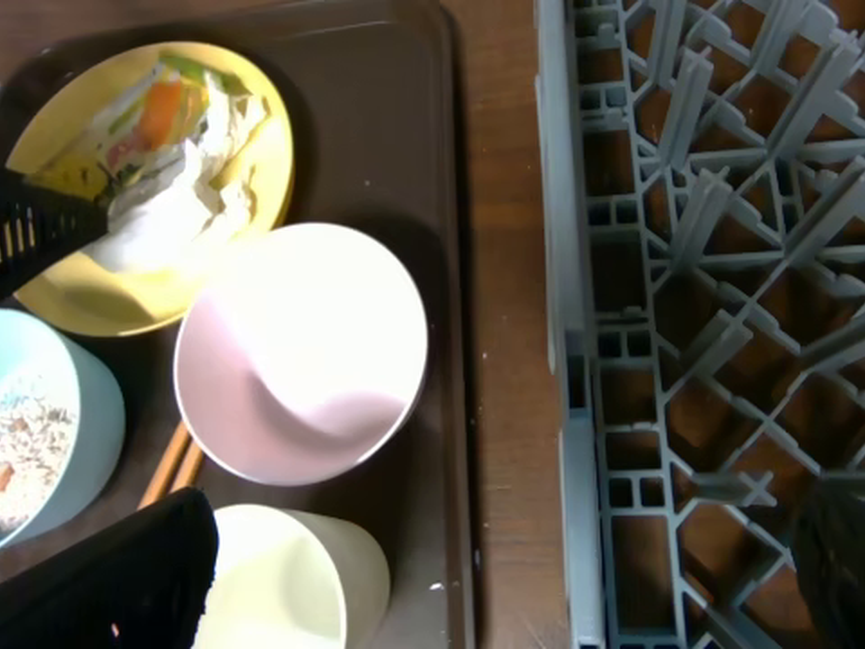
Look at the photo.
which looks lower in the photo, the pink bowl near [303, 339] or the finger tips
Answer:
the finger tips
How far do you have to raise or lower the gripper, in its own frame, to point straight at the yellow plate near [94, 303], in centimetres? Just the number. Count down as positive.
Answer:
5.6
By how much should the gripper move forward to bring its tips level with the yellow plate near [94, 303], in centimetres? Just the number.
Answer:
23.0
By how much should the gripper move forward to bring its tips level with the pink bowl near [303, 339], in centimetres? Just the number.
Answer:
19.9
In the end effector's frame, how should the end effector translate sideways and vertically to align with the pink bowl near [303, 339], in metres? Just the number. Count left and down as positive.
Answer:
(0.099, 0.063)
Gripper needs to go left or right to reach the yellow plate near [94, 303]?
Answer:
left
